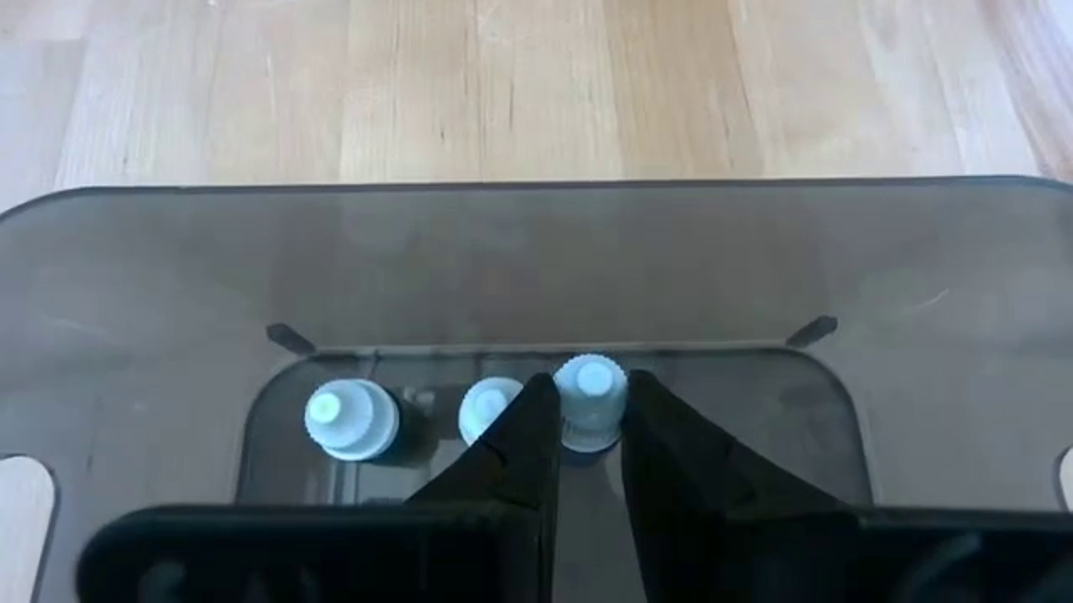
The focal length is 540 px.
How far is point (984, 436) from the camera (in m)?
0.157
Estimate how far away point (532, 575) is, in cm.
5.5
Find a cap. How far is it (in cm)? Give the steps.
Location: (352, 411)
Edge pixels: (305, 420), (398, 420)
Size in the image = 398 - 305 = 93 px
True size ≈ 1.9 cm
Depth = focal length * true size / size in the image = 540 * 1.9 / 93 = 11.0 cm
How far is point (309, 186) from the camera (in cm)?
17.8
